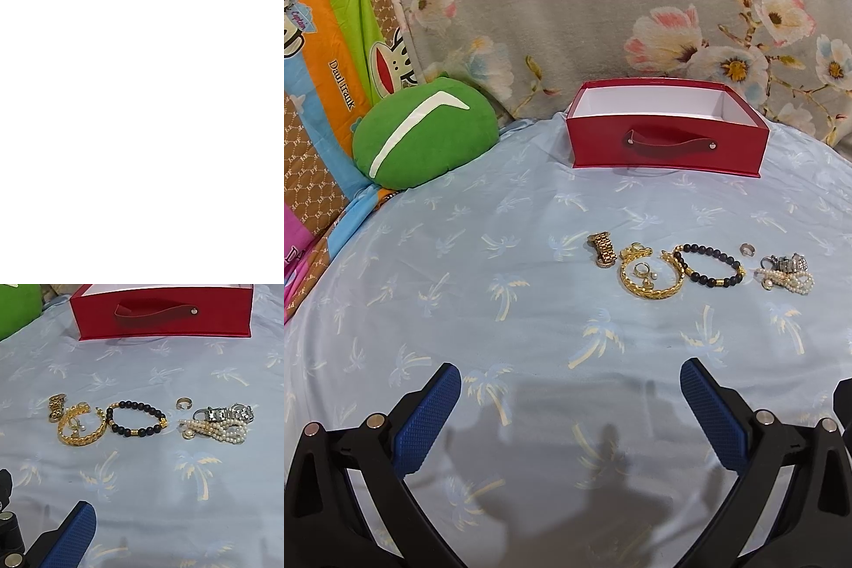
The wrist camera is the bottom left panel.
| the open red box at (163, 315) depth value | 40.3 centimeters |
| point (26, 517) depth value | 22.1 centimeters |
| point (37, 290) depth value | 65.7 centimeters |
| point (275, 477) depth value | 21.0 centimeters |
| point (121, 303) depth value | 42.3 centimeters |
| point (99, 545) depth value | 19.3 centimeters |
